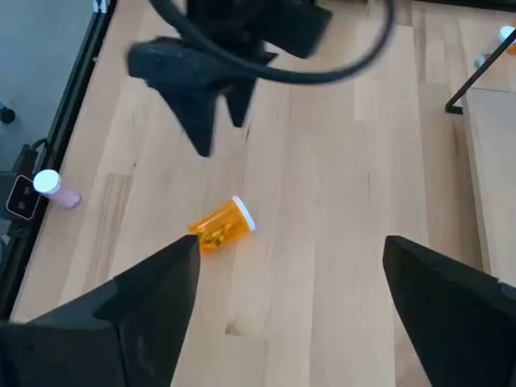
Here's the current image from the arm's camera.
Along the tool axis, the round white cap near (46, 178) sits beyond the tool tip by 25.3 centimeters.
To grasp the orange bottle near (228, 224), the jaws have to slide left.
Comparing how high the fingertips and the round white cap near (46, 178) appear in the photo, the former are lower.
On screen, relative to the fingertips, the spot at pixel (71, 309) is lower.
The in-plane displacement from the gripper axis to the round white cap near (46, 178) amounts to 23.7 centimeters left and 6.5 centimeters down.
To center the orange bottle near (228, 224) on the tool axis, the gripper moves 4.3 centimeters left and 12.2 centimeters down.
